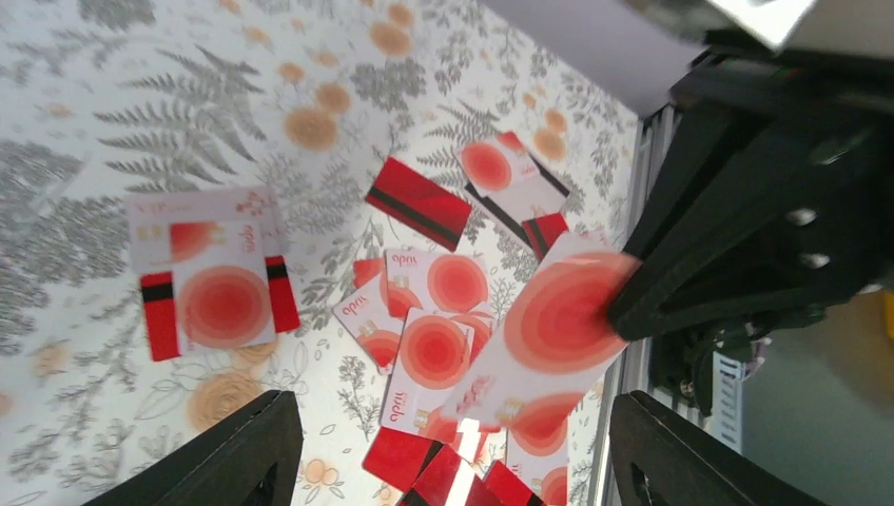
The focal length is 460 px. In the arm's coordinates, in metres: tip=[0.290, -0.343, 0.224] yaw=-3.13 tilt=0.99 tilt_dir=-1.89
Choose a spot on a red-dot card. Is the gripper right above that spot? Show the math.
Red-dot card: at (221, 290)
Where the gripper would land: (300, 460)
Error right in the picture ≈ -0.063 m
Error up in the picture ≈ 0.098 m
Picture right, in the arm's axes = (cos(yaw), sin(yaw)) = (cos(-3.13), sin(-3.13)) = (-1.000, -0.012)
Picture up, in the arm's axes = (-sin(yaw), cos(yaw)) = (0.012, -1.000)
Move = error right × picture right + error up × picture up = -0.063 × (-1.000, -0.012) + 0.098 × (0.012, -1.000) = (0.064, -0.097) m
Goal = tip + move = (0.290, -0.343) + (0.064, -0.097) = (0.354, -0.440) m
Length of the move = √(0.064² + (-0.097)²) = 0.116 m
Lined up (within 0.02 m)? 0.116 ≥ 0.02, so no
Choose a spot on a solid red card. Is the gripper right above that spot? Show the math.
Solid red card: at (504, 484)
Where the gripper would land: (300, 460)
Error right in the picture ≈ 0.141 m
Error up in the picture ≈ -0.012 m
Picture right, in the arm's axes = (cos(yaw), sin(yaw)) = (cos(-3.13), sin(-3.13)) = (-1.000, -0.012)
Picture up, in the arm's axes = (-sin(yaw), cos(yaw)) = (0.012, -1.000)
Move = error right × picture right + error up × picture up = 0.141 × (-1.000, -0.012) + (-0.012) × (0.012, -1.000) = (-0.141, 0.010) m
Goal = tip + move = (0.290, -0.343) + (-0.141, 0.010) = (0.149, -0.333) m
Length of the move = √((-0.141)² + 0.010²) = 0.141 m
Lined up (within 0.02 m)? 0.141 ≥ 0.02, so no
